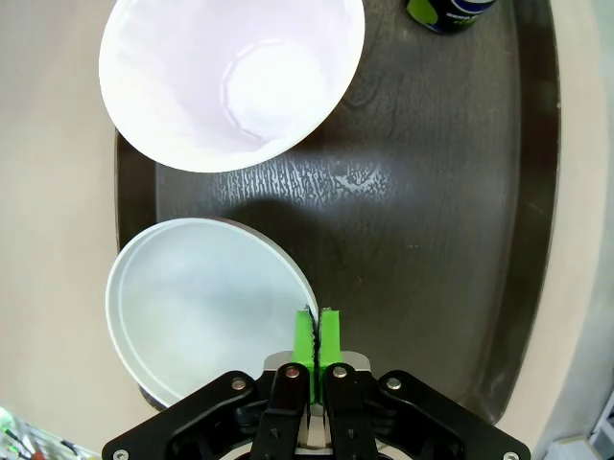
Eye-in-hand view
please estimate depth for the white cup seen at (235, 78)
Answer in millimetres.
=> 204 mm
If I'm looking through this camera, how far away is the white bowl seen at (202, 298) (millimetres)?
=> 175 mm
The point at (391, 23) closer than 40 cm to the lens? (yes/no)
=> Yes
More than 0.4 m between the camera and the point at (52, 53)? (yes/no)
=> No
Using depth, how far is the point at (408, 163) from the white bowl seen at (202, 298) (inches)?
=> 5.7 in
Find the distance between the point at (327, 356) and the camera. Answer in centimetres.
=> 12.1 cm
